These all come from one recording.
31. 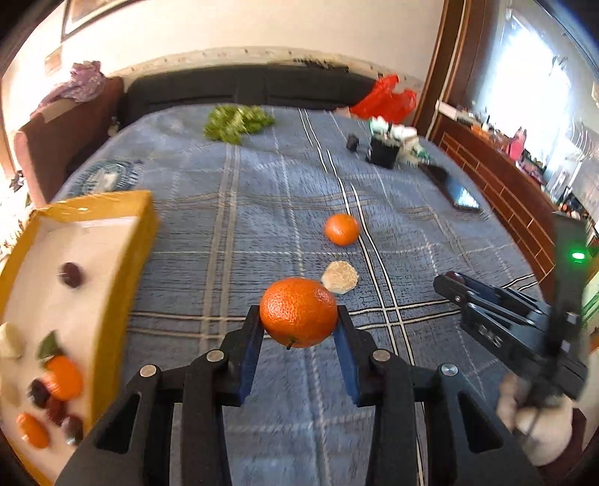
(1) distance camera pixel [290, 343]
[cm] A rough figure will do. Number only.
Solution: 10
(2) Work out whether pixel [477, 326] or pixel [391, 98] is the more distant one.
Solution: pixel [391, 98]
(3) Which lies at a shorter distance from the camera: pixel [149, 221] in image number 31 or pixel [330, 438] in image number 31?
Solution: pixel [330, 438] in image number 31
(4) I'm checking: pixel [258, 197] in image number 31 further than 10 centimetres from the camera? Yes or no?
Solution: yes
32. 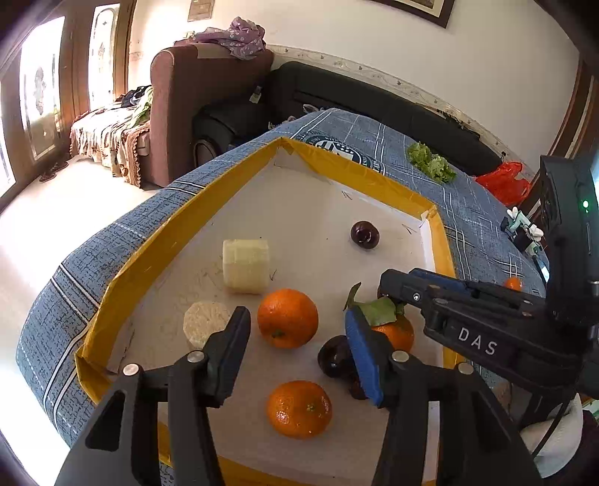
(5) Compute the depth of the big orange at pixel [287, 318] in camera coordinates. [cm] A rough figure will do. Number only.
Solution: 12
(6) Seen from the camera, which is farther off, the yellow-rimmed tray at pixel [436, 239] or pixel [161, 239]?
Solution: yellow-rimmed tray at pixel [436, 239]
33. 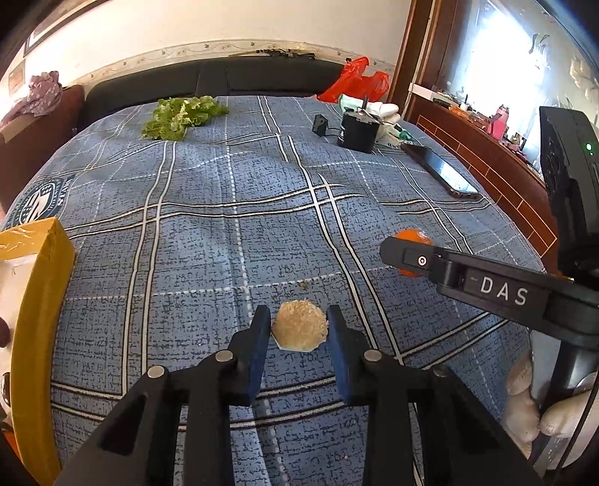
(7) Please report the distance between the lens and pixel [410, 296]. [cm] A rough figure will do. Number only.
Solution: 16
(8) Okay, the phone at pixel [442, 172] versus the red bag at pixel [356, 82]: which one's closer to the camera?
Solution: phone
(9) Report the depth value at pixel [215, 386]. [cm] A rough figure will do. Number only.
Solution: 6
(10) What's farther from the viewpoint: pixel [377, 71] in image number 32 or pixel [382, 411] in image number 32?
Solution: pixel [377, 71] in image number 32
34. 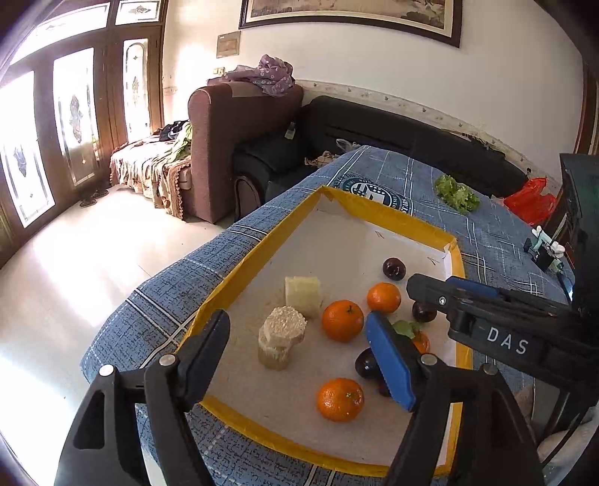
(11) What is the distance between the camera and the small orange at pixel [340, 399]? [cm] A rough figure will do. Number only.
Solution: 13
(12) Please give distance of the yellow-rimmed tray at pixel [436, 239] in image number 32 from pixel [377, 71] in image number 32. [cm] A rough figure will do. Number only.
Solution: 162
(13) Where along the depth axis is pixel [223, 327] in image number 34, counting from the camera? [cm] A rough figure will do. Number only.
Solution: 10
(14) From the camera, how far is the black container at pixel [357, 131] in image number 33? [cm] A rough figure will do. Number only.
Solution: 29
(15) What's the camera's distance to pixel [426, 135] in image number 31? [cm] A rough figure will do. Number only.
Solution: 125
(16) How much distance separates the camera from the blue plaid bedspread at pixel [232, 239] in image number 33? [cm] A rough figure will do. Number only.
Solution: 17
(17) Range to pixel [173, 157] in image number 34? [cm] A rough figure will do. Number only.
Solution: 140
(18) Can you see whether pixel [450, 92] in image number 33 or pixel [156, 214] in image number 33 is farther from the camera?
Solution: pixel [450, 92] in image number 33
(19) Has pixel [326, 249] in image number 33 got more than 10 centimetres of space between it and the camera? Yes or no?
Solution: yes
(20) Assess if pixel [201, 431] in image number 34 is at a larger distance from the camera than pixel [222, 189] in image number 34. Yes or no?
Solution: no
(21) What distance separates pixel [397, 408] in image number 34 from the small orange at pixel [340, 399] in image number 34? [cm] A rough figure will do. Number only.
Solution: 7
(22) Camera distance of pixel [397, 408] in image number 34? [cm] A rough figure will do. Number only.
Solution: 15
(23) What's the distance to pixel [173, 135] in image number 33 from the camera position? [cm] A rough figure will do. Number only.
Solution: 27
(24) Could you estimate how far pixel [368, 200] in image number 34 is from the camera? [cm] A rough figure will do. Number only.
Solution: 32
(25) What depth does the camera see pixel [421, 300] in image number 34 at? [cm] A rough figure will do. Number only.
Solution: 13
